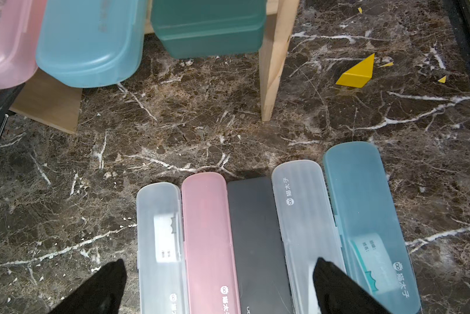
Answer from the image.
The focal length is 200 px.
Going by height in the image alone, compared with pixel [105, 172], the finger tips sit lower.
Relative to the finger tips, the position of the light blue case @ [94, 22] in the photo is higher.
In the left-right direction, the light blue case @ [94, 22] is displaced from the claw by 85 millimetres left.
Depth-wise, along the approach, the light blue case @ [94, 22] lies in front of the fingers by 95 millimetres.
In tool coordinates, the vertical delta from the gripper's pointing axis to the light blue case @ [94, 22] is 105 millimetres up.
